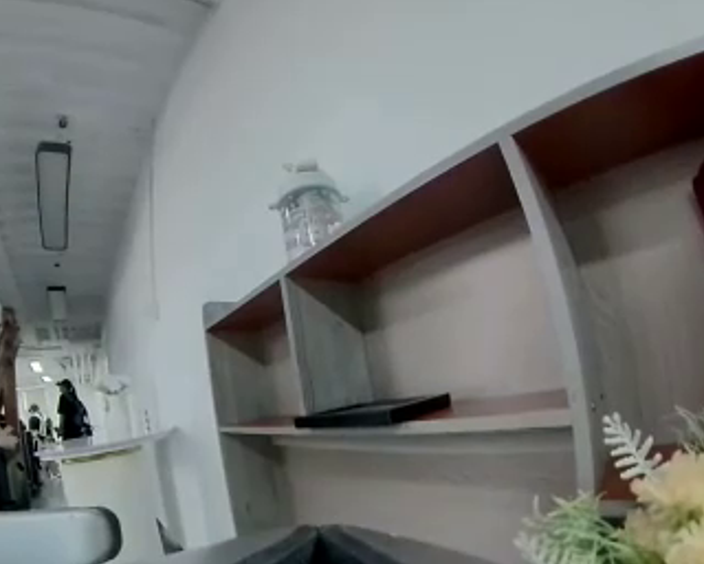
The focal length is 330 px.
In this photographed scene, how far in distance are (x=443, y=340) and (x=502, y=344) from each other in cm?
7.8

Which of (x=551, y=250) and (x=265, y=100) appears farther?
(x=265, y=100)

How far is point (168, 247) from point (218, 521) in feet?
3.78

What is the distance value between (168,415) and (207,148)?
1.14 m

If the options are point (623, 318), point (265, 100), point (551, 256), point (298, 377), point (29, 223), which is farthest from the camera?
point (29, 223)

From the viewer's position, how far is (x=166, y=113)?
1.66 meters

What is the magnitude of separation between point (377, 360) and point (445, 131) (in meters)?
0.33

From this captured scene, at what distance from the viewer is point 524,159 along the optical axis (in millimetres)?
256

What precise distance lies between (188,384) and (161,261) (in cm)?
65.3

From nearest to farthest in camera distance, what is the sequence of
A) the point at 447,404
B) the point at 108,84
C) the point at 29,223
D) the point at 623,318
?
the point at 623,318 < the point at 447,404 < the point at 108,84 < the point at 29,223

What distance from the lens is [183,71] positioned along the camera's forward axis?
59.12 inches

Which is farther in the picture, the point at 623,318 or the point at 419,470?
the point at 419,470

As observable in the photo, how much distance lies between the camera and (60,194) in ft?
5.45

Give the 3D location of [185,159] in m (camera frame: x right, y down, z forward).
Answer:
(-0.651, -0.521, 1.269)

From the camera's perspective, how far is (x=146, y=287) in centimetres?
167.6

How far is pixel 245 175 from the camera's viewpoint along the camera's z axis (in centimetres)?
85.1

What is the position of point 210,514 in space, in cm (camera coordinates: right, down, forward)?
(-51.6, 82.9, 94.4)

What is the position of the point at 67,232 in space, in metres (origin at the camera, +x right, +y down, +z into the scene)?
(-2.065, -0.485, 2.014)

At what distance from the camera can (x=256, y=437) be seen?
2.054ft

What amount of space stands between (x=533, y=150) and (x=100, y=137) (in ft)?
8.17

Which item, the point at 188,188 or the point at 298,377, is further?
the point at 188,188

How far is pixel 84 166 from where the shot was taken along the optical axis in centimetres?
195.8

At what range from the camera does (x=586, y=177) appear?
311 millimetres
